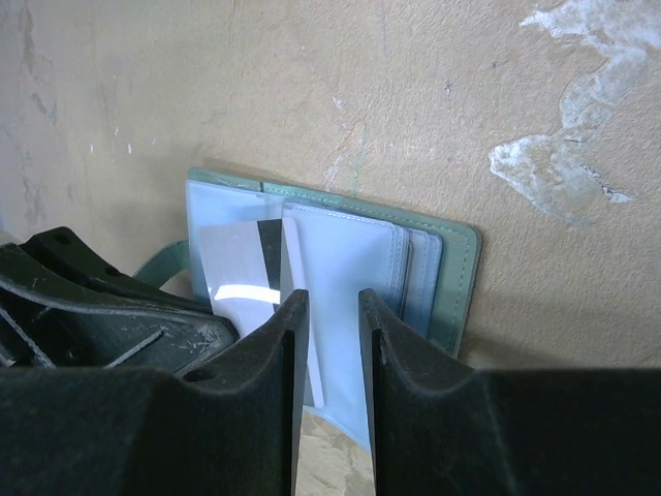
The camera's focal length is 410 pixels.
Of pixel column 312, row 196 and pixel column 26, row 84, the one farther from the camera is pixel column 26, row 84.
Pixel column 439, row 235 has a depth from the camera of 5.3 inches.
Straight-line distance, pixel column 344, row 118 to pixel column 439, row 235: 2.3 inches.
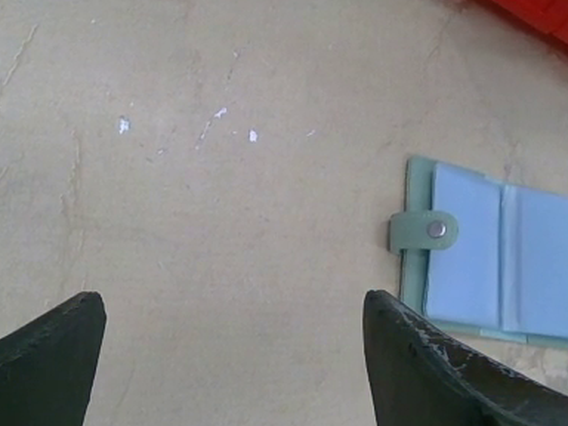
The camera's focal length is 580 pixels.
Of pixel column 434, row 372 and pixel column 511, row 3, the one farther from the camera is pixel column 511, row 3.
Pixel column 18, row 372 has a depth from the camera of 3.6 inches.
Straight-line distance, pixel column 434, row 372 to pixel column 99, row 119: 9.3 inches.
